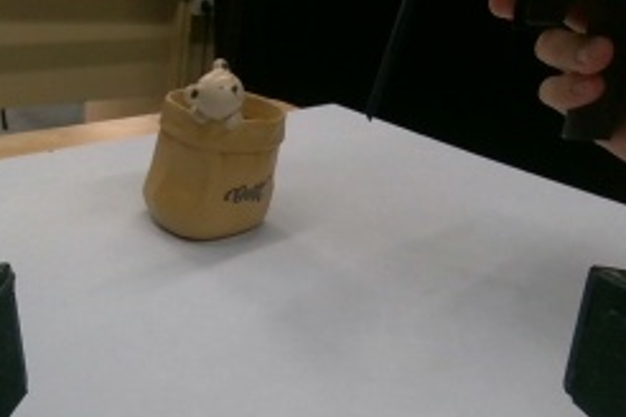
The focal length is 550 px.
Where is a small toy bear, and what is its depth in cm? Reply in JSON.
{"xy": [215, 92], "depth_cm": 29.5}
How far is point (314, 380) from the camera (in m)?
0.254
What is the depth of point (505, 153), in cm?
104.4
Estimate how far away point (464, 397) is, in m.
0.258
